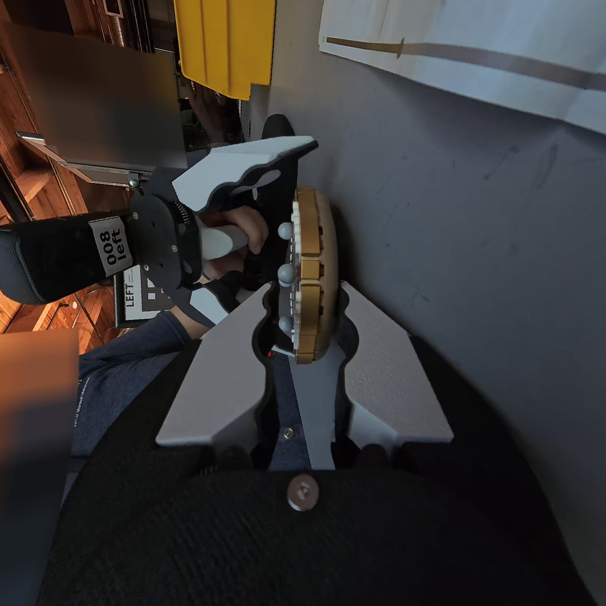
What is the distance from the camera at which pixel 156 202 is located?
192mm

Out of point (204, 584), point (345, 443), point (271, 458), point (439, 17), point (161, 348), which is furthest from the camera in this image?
point (161, 348)

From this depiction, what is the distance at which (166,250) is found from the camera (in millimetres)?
205

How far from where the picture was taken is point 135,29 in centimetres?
488.7

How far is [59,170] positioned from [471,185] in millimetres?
5681

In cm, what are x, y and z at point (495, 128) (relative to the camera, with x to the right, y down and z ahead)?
(4.9, -4.4, 6.8)

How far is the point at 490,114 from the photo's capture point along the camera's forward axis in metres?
0.069

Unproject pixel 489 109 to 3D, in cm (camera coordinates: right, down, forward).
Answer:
(4.8, -5.0, 6.9)

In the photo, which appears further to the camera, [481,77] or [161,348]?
[161,348]

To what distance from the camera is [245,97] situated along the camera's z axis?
0.343 metres

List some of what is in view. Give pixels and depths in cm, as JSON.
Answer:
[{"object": "build", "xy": [308, 227], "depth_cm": 12.2}, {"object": "yellow bin", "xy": [223, 36], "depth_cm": 29.8}]

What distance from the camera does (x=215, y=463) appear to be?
66 mm

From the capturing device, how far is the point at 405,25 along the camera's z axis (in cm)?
8.5

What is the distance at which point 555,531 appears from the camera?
4.7 centimetres

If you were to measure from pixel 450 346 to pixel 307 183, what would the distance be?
17.9 cm

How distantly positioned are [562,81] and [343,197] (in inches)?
4.31

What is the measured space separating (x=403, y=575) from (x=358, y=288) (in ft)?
0.378

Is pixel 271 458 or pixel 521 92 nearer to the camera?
pixel 521 92
